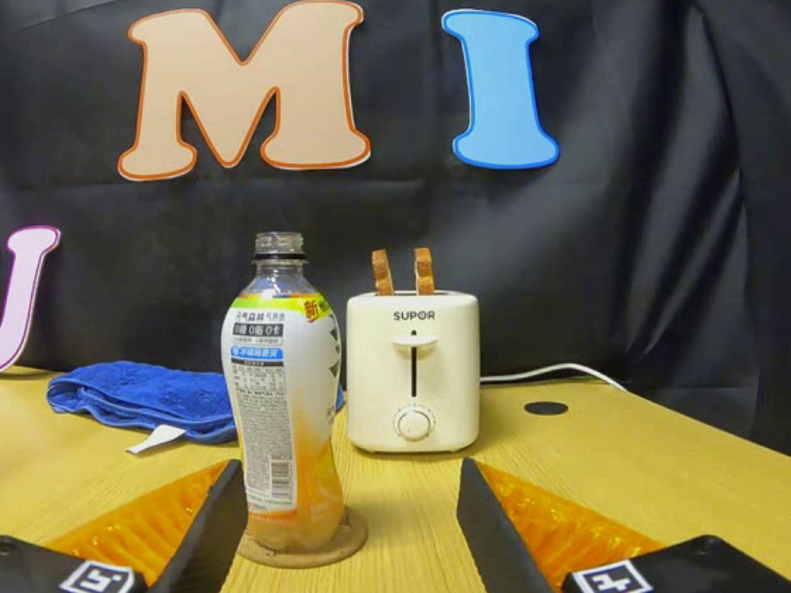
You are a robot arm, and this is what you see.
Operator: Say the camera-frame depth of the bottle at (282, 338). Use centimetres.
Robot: 20.7
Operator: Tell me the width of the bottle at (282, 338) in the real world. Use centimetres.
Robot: 5.4
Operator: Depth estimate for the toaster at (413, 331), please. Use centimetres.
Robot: 38.1
